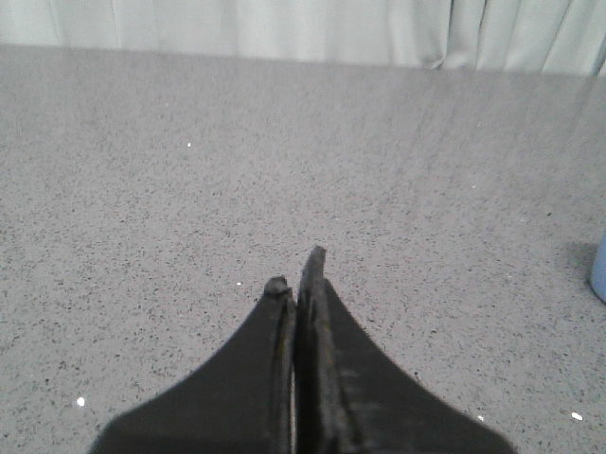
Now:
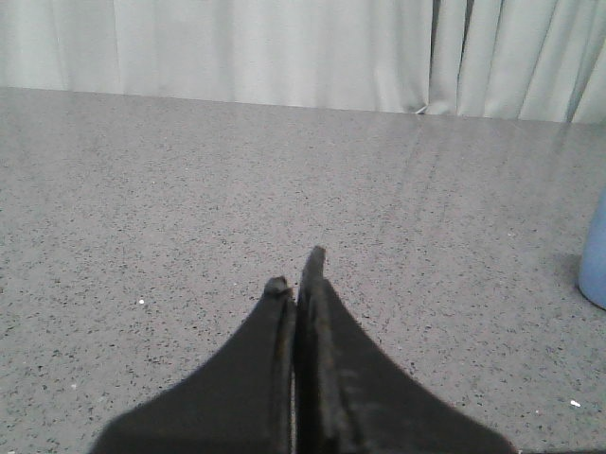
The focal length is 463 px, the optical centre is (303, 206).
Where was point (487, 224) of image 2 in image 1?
[500, 207]
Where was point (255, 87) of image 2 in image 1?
[260, 41]
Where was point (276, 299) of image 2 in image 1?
on the gripper
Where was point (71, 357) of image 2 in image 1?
[77, 370]
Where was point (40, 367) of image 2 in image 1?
[47, 381]
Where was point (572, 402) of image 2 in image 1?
[574, 415]
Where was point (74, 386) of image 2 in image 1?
[81, 401]
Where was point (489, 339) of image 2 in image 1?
[494, 344]
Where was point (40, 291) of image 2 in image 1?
[44, 295]
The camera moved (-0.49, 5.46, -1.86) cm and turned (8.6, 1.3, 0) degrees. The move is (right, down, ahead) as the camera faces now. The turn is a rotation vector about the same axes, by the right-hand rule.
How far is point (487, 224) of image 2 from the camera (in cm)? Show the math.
Same point in image 1: (500, 207)
Lens distortion: small
With the camera's turn undone = (500, 207) rotated by (-8.6, -1.3, 0) degrees = (490, 277)
Parallax in y = 277 - 224 = 53 px
Pixels from centre = 277 - 206 = 71 px
Depth = (focal length * move down - pixels from centre * move ahead) / parallax = (463 * 5.46 - 71 * (-1.86)) / 53 = (2527.98 - (-132.06)) / 53 = 2660.04 / 53 = 50.2 cm
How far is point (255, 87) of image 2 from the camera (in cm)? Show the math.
Same point in image 1: (260, 41)
Lens distortion: small
With the camera's turn undone = (260, 41) rotated by (-8.6, -1.3, 0) degrees = (251, 116)
Parallax in y = 116 - 87 = 29 px
Pixels from centre = 116 - 206 = -90 px
Depth = (focal length * move down - pixels from centre * move ahead) / parallax = (463 * 5.46 - (-90) * (-1.86)) / 29 = (2527.98 - 167.4) / 29 = 2360.58 / 29 = 81.4 cm
